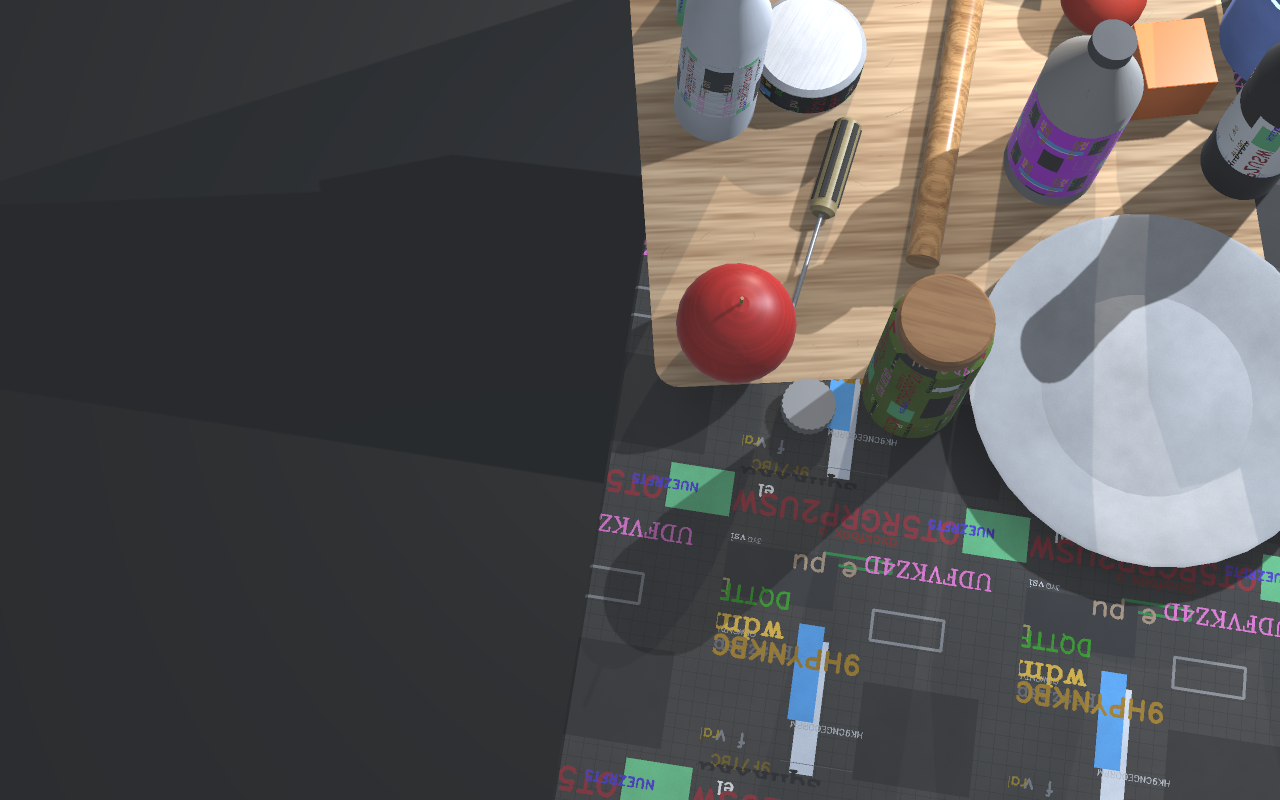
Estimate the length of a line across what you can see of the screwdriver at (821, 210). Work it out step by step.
Physical size ≈ 15.0 cm
Opposite edges: (793, 305), (850, 117)
Size in pixels = √((850 − 793)² + (305 − 117)²) = 196 px
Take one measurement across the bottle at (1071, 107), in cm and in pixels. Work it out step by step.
Physical size ≈ 6.6 cm
Opposite edges: (1033, 89), (1121, 132)
Size in pixels = √((1121 − 1033)² + (132 − 89)²) = 98 px
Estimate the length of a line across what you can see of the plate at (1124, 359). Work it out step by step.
Physical size ≈ 25.8 cm
Opposite edges: (1124, 214), (1124, 561)
Size in pixels = 561 − 214 = 347 px
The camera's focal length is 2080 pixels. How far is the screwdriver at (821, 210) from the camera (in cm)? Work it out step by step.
Depth = focal length × physical size ÷ size in pixels = 2080 × 15.0 ÷ 196 = 159.2 cm
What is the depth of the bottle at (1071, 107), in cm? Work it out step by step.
Depth = focal length × physical size ÷ size in pixels = 2080 × 6.6 ÷ 98 = 140.1 cm
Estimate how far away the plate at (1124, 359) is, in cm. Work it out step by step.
Depth = focal length × physical size ÷ size in pixels = 2080 × 25.8 ÷ 347 = 154.7 cm
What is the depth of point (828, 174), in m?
1.509
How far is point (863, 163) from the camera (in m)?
1.535
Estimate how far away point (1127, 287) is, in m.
1.506
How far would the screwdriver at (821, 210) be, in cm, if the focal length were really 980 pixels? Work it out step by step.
Depth = focal length × physical size ÷ size in pixels = 980 × 15.0 ÷ 196 = 75.0 cm
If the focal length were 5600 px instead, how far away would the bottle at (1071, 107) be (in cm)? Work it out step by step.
Depth = focal length × physical size ÷ size in pixels = 5600 × 6.6 ÷ 98 = 377.1 cm
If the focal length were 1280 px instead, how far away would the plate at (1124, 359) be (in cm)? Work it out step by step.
Depth = focal length × physical size ÷ size in pixels = 1280 × 25.8 ÷ 347 = 95.2 cm
